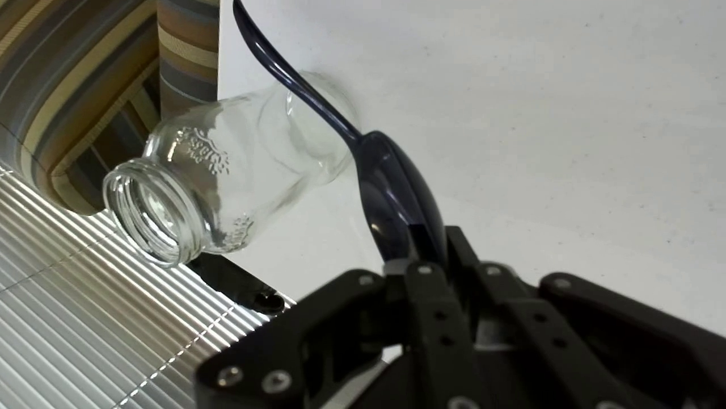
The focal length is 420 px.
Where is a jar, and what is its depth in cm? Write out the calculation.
Pixel: (238, 155)
Endpoints: (178, 115), (264, 227)
Apparent size = √((264 - 178)² + (227 - 115)²) = 141 px
True size ≈ 8.0 cm
Depth = focal length · true size / apparent size = 420 · 8.0 / 141 = 23.8 cm
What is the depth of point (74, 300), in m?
0.88
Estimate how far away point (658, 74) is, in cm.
22.7
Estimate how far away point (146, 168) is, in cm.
21.3
